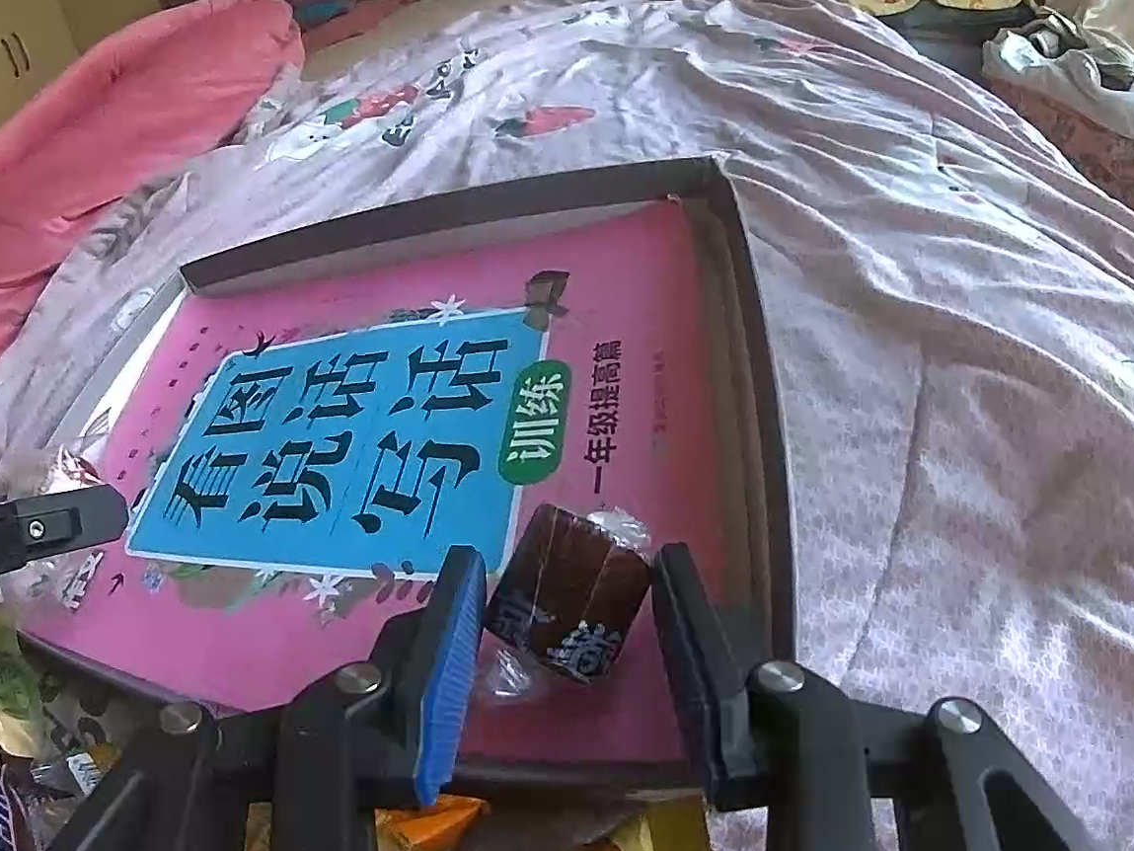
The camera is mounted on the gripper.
1. Guess how far the pale quilt at x=974, y=408 is from the lens. [cm]
around 15.0 cm
2. Between the dark wrapped candy at x=574, y=595 and the shallow dark-rimmed tray at x=762, y=408, what's closest to the camera?
the dark wrapped candy
3. Any idea how wide the dark wrapped candy at x=574, y=595 is? [cm]
around 2.7 cm
